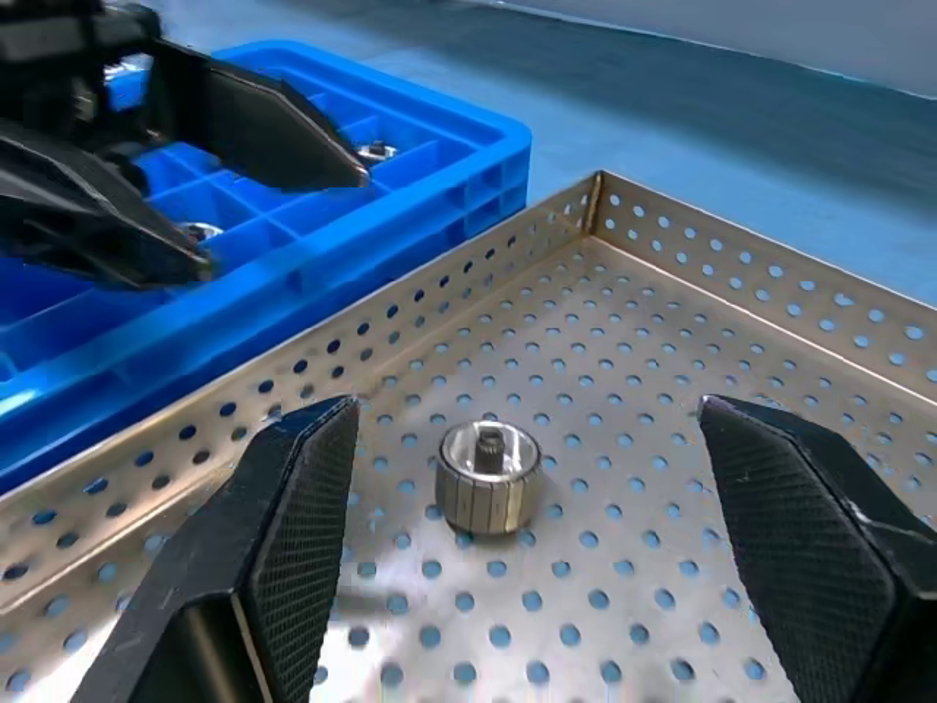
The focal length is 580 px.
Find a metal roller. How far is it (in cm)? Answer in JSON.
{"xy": [489, 476], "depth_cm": 18.5}
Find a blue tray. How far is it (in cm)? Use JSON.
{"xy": [92, 359], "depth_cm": 17.6}
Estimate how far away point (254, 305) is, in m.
0.213
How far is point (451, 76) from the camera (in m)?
0.512
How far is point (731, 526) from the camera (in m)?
0.091
